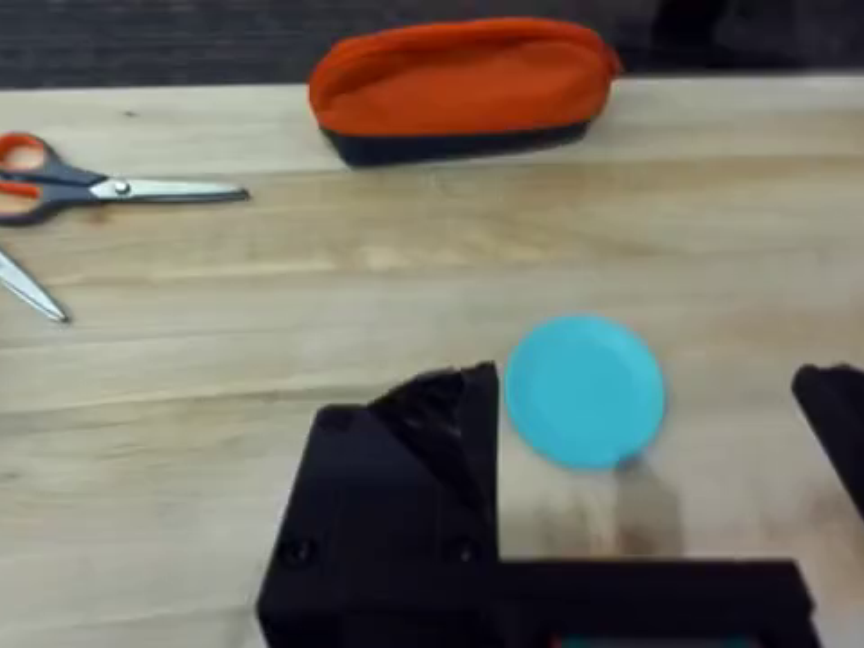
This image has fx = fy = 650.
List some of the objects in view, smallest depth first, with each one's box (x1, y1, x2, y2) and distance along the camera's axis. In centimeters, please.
- turquoise round lid: [504, 315, 666, 468], 47.4 cm
- orange pencil case: [310, 18, 621, 166], 49.9 cm

